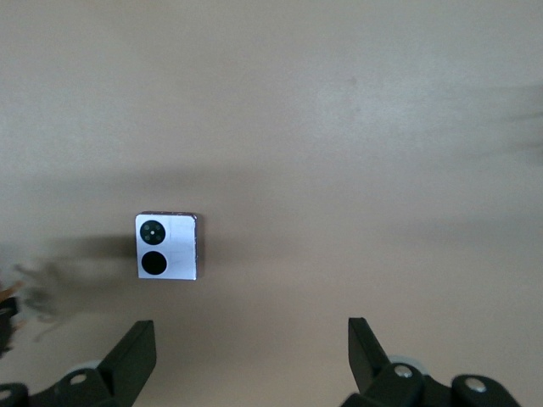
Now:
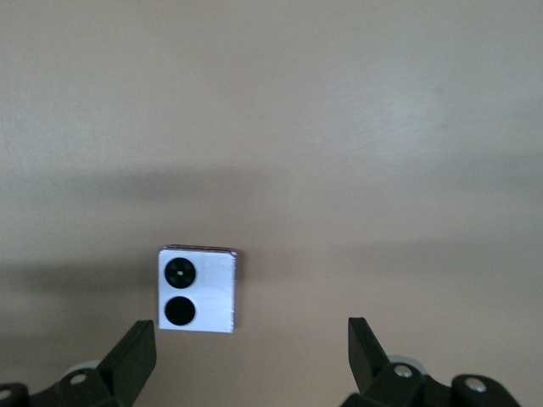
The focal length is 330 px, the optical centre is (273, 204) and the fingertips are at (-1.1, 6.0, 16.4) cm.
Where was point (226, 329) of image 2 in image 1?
[191, 277]
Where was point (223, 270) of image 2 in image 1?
[186, 230]
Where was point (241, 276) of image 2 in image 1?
[203, 235]
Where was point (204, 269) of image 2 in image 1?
[171, 229]
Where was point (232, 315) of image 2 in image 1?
[195, 265]
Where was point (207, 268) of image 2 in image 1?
[173, 228]
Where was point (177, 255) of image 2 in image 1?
[150, 218]
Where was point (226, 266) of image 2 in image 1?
[188, 226]
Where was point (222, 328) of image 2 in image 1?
[188, 276]
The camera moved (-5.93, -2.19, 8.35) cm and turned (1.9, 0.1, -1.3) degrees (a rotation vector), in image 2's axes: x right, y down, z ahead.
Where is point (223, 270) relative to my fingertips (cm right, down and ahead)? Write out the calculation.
Same point in image 1: (186, 230)
Lens distortion: small
With the camera's turn undone = (186, 230) rotated by (-1.9, -0.1, 1.3) degrees = (184, 239)
Disparity in x = 184 - 223 = -39 px
Pixels from centre = 184 - 273 = -89 px
Depth = (focal length · move right - pixels from centre · move ahead) / disparity = (330 · (-5.93) - (-89) · 8.35) / (-39) = (-1956.9 - (-743.15)) / (-39) = -1213.75 / (-39) = 31.1 cm
Right of the camera = (x - centre x) · depth / focal length = (223 - 273) · 31.1 / 330 = -4.7 cm
Down from the camera = (y - centre y) · depth / focal length = (270 - 204) · 31.1 / 330 = 6.2 cm
From the fingertips = (right, down, depth) - fingertips = (-4.7, 6.2, 31.1) - (-1.1, 6.0, 16.4) = (-3.6, 0.2, 14.7) cm
Between the fingers? no
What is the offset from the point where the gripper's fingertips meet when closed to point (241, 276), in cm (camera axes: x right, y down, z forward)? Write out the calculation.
Same point in image 1: (203, 235)
Lens distortion: small
With the camera's turn undone = (203, 235) rotated by (-1.9, -0.1, 1.3) degrees = (201, 244)
Disparity in x = 201 - 241 = -40 px
Pixels from centre = 201 - 273 = -72 px
Depth = (focal length · move right - pixels from centre · move ahead) / disparity = (330 · (-5.93) - (-72) · 8.35) / (-40) = (-1956.9 - (-601.2)) / (-40) = -1355.7 / (-40) = 33.9 cm
Right of the camera = (x - centre x) · depth / focal length = (241 - 273) · 33.9 / 330 = -3.3 cm
Down from the camera = (y - centre y) · depth / focal length = (276 - 204) · 33.9 / 330 = 7.4 cm
From the fingertips = (right, down, depth) - fingertips = (-3.3, 7.4, 33.9) - (-1.1, 6.0, 16.4) = (-2.2, 1.4, 17.5) cm
Between the fingers? no
